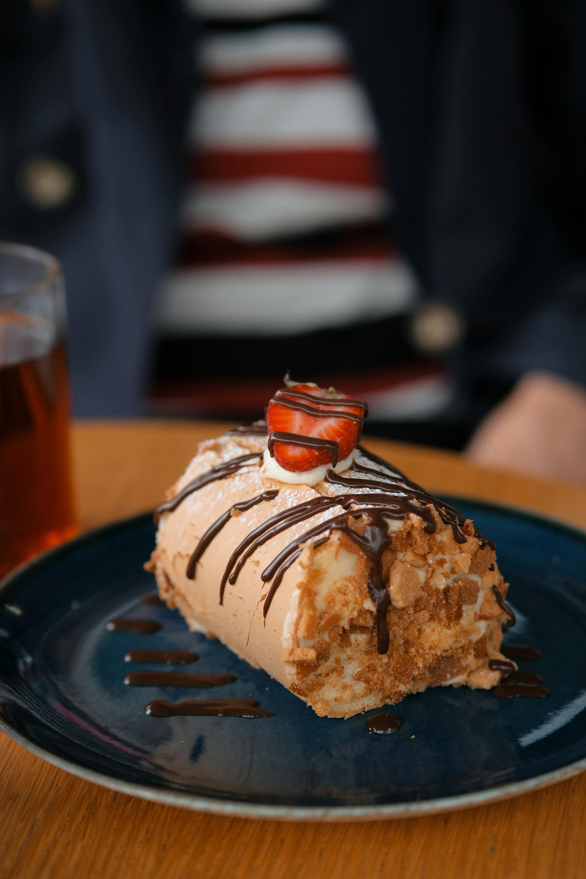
Does the sliced strawberry located at [313, 425] fall at a range of less than 20 centimetres from the camera? -> no
Looking at this photo, what's the depth of the jacket button located at [47, 183]? -> 68.3 centimetres
What's the z-distance of the chocolate sauce drip on plate located at [207, 708] from the camera? -> 37.0 centimetres
